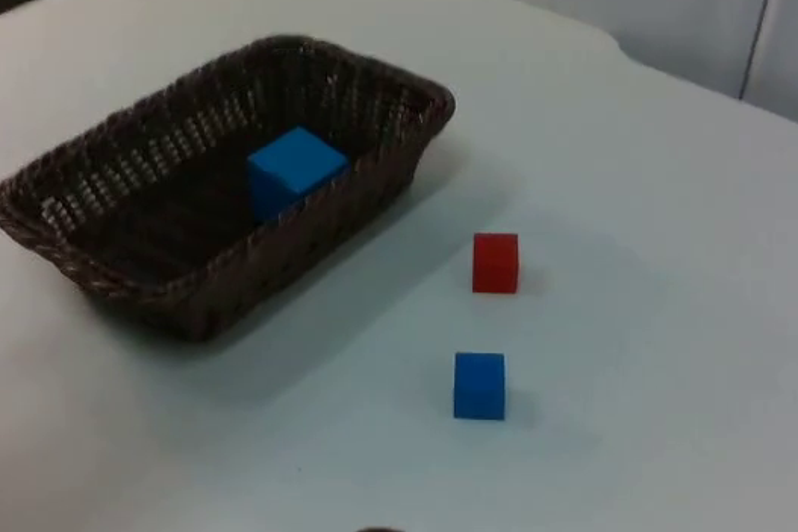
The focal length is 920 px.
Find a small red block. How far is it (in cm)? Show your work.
Location: (495, 264)
Endpoints: (496, 232), (496, 293)
Apparent span = 293 - 232 = 61 px
True span ≈ 3.9 cm
Depth = focal length · true span / apparent span = 920 · 3.9 / 61 = 58.8 cm
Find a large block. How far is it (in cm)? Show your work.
Location: (296, 168)
Endpoints: (250, 196), (325, 143)
Apparent span = √((325 - 250)² + (196 - 143)²) = 92 px
True span ≈ 6.3 cm
Depth = focal length · true span / apparent span = 920 · 6.3 / 92 = 63.0 cm
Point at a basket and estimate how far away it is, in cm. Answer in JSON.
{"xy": [244, 258], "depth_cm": 53.7}
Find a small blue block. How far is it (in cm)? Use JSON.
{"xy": [480, 385], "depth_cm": 51.3}
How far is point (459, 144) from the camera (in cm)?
73.2
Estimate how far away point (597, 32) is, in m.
0.852
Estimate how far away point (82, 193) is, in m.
0.640
